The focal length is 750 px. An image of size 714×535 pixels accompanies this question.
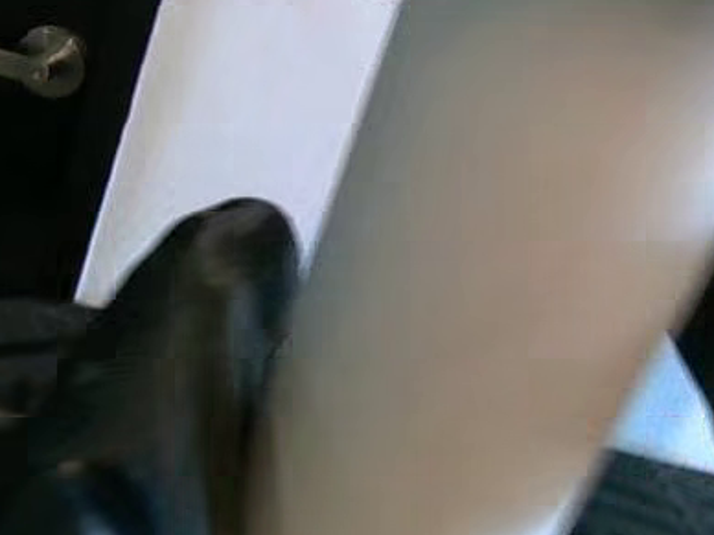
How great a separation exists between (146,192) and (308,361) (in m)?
0.670

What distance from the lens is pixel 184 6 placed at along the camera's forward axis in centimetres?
65.0

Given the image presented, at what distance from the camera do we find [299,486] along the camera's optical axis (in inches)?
2.97

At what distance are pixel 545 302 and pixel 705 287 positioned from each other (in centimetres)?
2.6

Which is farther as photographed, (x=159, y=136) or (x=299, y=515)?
(x=159, y=136)

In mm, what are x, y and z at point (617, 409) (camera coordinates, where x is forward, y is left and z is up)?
(71, -25, -14)

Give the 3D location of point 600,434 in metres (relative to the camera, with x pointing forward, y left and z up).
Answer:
(0.072, -0.024, -0.016)

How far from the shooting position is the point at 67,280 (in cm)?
74.5

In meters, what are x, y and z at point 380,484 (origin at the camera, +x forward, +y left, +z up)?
(0.072, -0.002, -0.020)

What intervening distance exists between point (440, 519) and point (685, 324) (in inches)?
1.38

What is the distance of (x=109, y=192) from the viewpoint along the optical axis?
713 mm

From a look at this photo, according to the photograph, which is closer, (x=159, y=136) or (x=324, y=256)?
(x=324, y=256)

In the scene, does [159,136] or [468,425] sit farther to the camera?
[159,136]

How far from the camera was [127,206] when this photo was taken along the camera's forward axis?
71.9 centimetres

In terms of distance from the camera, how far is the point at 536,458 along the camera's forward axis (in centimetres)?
7.1

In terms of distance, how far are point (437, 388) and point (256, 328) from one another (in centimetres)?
2.2

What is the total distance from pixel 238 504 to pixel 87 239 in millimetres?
686

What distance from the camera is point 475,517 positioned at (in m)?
0.073

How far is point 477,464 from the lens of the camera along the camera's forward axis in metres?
0.071

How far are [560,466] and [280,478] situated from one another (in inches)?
1.08

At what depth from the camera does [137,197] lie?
2.344 ft
